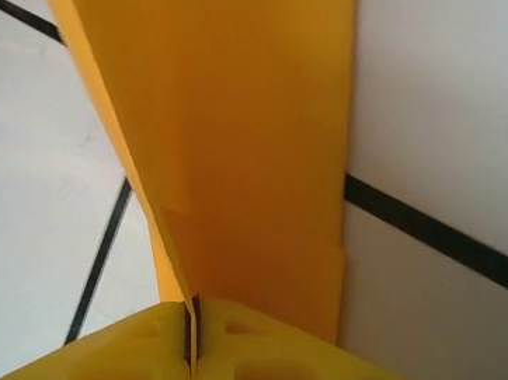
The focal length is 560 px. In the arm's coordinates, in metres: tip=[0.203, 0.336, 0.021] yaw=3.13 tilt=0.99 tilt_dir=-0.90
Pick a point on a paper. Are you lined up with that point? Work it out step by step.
Paper: pixel (211, 66)
Going straight down, the gripper lands at: (236, 326)
Gap right in the image: about 0.004 m
Gap up in the image: about 0.047 m
Image right, in the arm's axes = (cos(yaw), sin(yaw)) = (cos(3.13), sin(3.13)) = (-1.000, 0.012)
Image up, in the arm's axes = (-sin(yaw), cos(yaw)) = (-0.012, -1.000)
Move = gap right * image right + gap up * image up = 0.004 * (-1.000, 0.012) + 0.047 * (-0.012, -1.000) = (-0.005, -0.047) m
Goal = tip + move = (0.203, 0.336) + (-0.005, -0.047) = (0.198, 0.289) m
Distance to move = sqrt((-0.005)^2 + (-0.047)^2) = 0.047 m
Lined up (within 0.02 m)? 0.047 >= 0.02, so no
